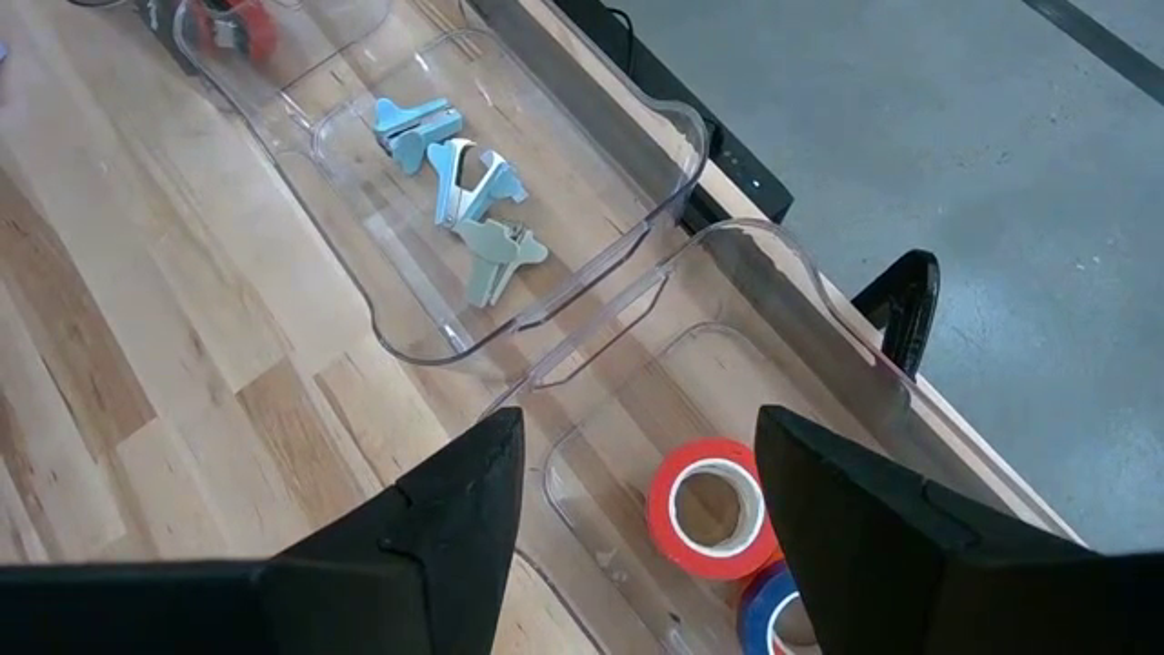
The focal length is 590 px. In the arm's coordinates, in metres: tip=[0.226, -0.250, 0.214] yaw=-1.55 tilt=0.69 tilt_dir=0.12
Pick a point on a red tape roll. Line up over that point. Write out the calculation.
Red tape roll: pixel (730, 561)
Where the gripper would land: (645, 487)
Error right in the image ≈ 0.035 m
Error up in the image ≈ -0.032 m
Image right, in the arm's axes = (cos(yaw), sin(yaw)) = (cos(-1.55), sin(-1.55)) = (0.021, -1.000)
Image up, in the arm's axes = (-sin(yaw), cos(yaw)) = (1.000, 0.021)
Move = error right * image right + error up * image up = 0.035 * (0.021, -1.000) + (-0.032) * (1.000, 0.021) = (-0.031, -0.036) m
Goal = tip + move = (0.226, -0.250) + (-0.031, -0.036) = (0.195, -0.286) m
Length of the move = sqrt((-0.031)^2 + (-0.036)^2) = 0.048 m
Lined up before moving (within 0.02 m)? 0.048 >= 0.02, so no
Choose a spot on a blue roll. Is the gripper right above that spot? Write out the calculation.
Blue roll: pixel (770, 592)
Where the gripper would land: (645, 487)
Error right in the image ≈ 0.051 m
Error up in the image ≈ -0.044 m
Image right, in the arm's axes = (cos(yaw), sin(yaw)) = (cos(-1.55), sin(-1.55)) = (0.021, -1.000)
Image up, in the arm's axes = (-sin(yaw), cos(yaw)) = (1.000, 0.021)
Move = error right * image right + error up * image up = 0.051 * (0.021, -1.000) + (-0.044) * (1.000, 0.021) = (-0.043, -0.052) m
Goal = tip + move = (0.226, -0.250) + (-0.043, -0.052) = (0.183, -0.302) m
Length of the move = sqrt((-0.043)^2 + (-0.052)^2) = 0.067 m
Lined up (within 0.02 m)? 0.067 >= 0.02, so no
